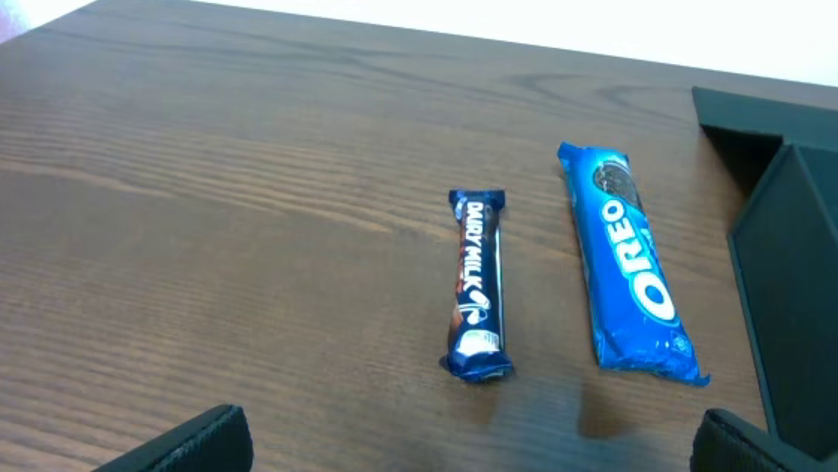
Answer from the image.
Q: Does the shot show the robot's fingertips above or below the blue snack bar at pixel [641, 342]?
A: below
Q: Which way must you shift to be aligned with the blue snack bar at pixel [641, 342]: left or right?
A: right
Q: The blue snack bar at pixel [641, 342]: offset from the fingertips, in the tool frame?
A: right: 0.087 m, down: 0.069 m, forward: 0.128 m
